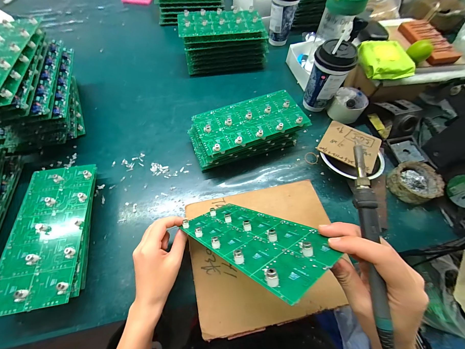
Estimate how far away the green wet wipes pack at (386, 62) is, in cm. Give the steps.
Opposite edges: (358, 62), (414, 62)
Physical size ≈ 12.8 cm
Apparent size = 414 − 358 = 56 px
Focal length ≈ 200 px
Depth = focal length × physical size / apparent size = 200 × 12.8 / 56 = 45.7 cm
